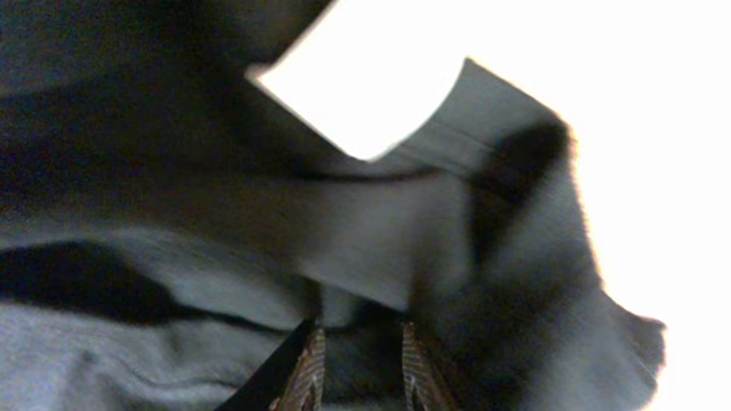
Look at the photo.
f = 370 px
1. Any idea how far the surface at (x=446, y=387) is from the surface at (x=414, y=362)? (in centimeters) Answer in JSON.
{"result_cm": 1.7}
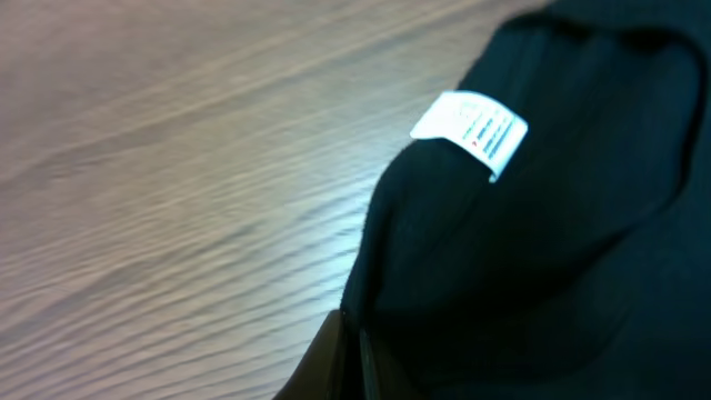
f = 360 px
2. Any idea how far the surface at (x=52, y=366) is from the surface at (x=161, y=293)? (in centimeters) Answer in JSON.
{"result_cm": 10.6}
